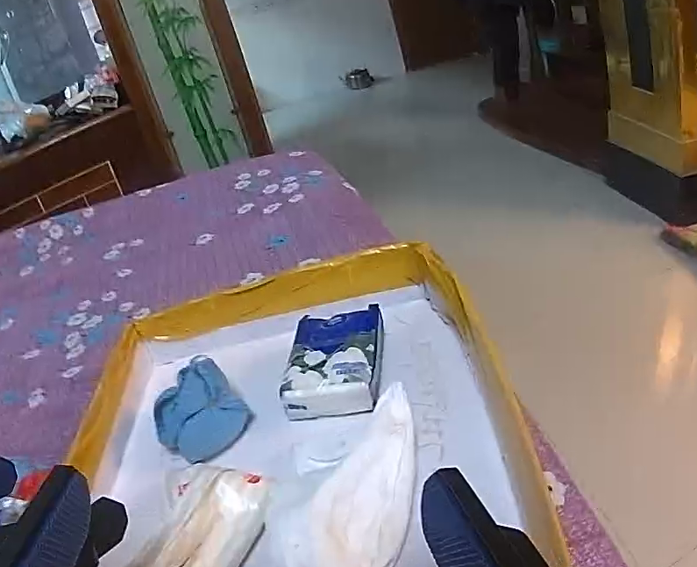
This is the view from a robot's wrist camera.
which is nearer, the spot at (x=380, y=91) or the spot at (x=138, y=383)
The spot at (x=138, y=383)
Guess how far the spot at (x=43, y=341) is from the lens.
~47 centimeters
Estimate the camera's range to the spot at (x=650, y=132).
~179 centimeters
